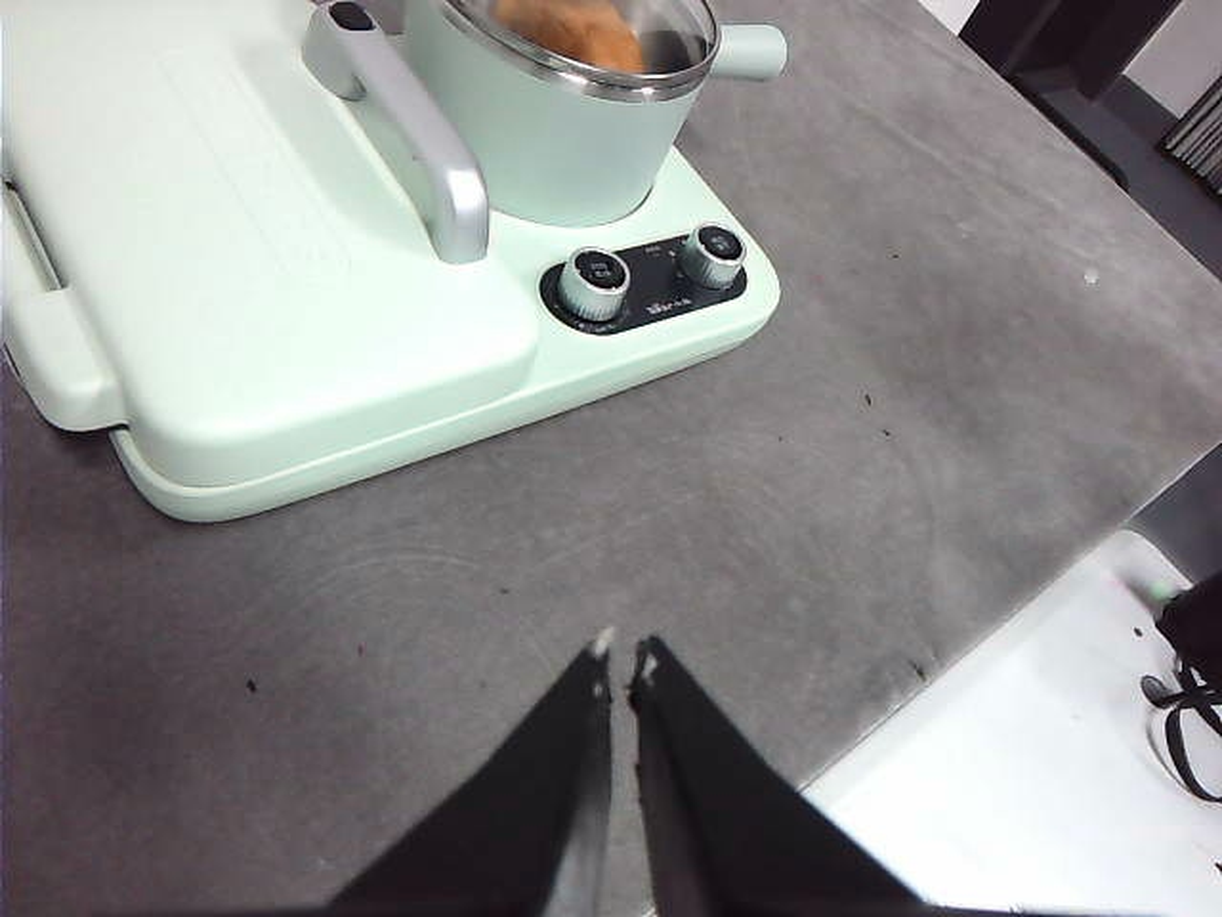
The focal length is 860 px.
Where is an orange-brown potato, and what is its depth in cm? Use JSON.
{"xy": [583, 29], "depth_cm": 43.0}
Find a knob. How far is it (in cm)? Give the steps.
Pixel: (596, 277)
Endpoints: (582, 318), (605, 251)
Size in the image = √((605 − 582)² + (318 − 251)²) = 71 px
Actual size ≈ 3.6 cm
Depth = focal length × actual size ÷ size in the image = 860 × 3.6 ÷ 71 = 43.6 cm
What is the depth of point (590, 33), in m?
0.431
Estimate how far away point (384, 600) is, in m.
0.375
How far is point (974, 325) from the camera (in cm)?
65.0
